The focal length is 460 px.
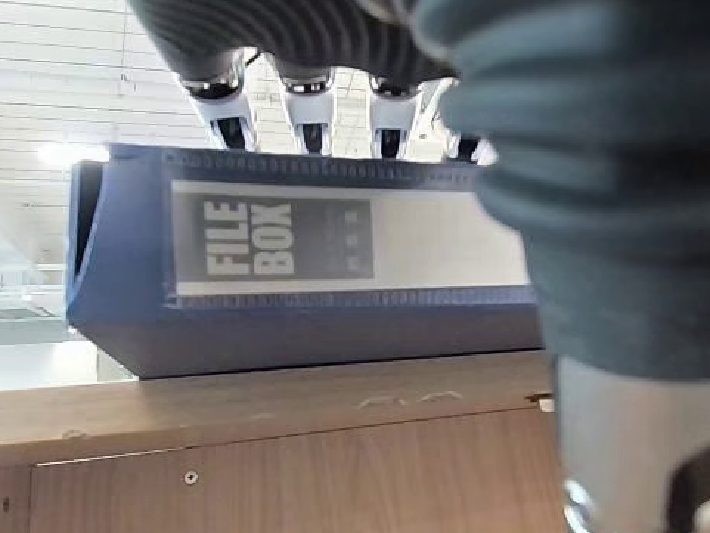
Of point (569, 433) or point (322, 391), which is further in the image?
point (322, 391)

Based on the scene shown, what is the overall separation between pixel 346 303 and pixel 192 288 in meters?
0.039

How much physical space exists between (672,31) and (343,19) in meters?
0.061

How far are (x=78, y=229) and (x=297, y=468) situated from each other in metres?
0.319

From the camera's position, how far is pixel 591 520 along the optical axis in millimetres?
72

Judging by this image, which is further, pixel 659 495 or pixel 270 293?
pixel 270 293

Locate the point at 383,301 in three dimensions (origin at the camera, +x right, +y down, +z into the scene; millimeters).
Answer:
(8, 10, 125)

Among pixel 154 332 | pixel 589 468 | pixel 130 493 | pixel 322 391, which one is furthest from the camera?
pixel 130 493

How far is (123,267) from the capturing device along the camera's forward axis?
0.106 meters

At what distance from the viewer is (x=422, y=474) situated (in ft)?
1.305

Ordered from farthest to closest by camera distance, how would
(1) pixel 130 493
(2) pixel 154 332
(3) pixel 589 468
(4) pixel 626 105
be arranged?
(1) pixel 130 493, (2) pixel 154 332, (3) pixel 589 468, (4) pixel 626 105

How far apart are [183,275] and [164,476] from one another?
0.994ft

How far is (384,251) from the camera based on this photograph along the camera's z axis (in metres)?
0.128

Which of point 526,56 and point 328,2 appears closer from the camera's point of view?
point 526,56

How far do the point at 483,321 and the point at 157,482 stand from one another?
31.1 cm

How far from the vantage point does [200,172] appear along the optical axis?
4.59 inches

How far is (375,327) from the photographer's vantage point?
0.135m

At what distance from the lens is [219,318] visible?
11.2 centimetres

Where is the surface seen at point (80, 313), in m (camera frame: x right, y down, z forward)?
(-0.062, 0.011, 0.100)

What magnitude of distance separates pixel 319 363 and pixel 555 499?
0.366 meters

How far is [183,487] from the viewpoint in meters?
0.342

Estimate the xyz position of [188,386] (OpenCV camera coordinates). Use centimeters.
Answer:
(-5.8, 4.2, 15.5)

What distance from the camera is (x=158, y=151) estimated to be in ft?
0.377
